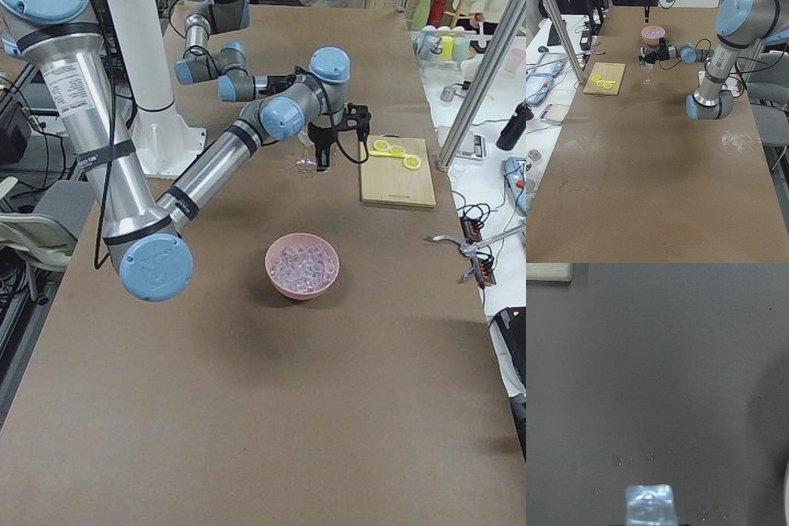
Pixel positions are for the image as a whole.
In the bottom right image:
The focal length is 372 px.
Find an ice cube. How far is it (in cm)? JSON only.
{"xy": [650, 506], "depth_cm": 14.4}
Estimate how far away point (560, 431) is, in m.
0.44
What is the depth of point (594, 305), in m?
0.44
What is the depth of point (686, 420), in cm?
41.2
